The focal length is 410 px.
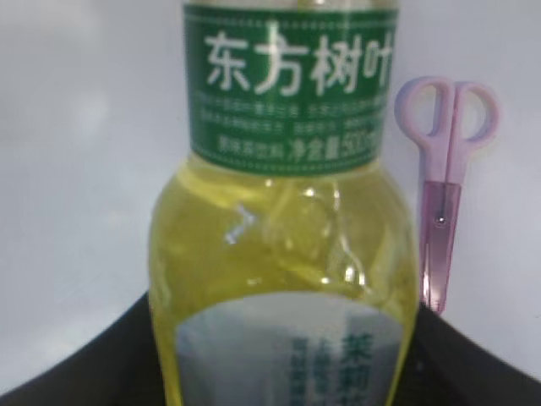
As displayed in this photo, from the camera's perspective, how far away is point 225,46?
0.692 ft

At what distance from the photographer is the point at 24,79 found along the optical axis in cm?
20.1

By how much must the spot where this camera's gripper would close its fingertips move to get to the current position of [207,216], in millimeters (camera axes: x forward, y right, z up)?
(99, -36, 18)

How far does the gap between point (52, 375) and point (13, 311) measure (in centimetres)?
15.8

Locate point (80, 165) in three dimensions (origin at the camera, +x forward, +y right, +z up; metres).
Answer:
(0.203, -0.092, 0.012)

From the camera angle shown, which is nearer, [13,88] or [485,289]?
[13,88]

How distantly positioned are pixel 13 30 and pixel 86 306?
137mm

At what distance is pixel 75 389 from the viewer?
0.065m

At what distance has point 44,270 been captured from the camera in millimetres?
201

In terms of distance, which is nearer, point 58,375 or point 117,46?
point 58,375

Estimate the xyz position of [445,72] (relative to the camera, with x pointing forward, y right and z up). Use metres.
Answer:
(0.220, 0.092, 0.061)

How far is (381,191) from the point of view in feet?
0.732

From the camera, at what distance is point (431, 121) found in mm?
218

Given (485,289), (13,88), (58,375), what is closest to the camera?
(58,375)

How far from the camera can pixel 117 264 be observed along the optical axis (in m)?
0.204

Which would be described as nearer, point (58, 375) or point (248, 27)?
point (58, 375)

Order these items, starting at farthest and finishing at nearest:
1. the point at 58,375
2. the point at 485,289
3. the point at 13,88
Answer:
the point at 485,289
the point at 13,88
the point at 58,375

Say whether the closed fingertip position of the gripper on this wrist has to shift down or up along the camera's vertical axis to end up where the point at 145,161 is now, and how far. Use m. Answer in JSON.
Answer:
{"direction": "up", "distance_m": 0.046}

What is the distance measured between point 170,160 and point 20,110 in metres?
0.074

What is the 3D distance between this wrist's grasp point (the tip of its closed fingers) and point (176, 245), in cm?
10.4

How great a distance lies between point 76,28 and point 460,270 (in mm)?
228

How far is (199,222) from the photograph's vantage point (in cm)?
21.7

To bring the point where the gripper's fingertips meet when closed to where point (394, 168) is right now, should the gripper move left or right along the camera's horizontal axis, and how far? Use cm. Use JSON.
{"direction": "right", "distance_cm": 6.2}

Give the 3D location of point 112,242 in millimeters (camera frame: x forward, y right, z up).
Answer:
(204, -77, -26)

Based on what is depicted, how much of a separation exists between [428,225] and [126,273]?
0.154m

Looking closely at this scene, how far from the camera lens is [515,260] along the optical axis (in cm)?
22.3

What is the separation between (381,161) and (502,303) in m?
0.098
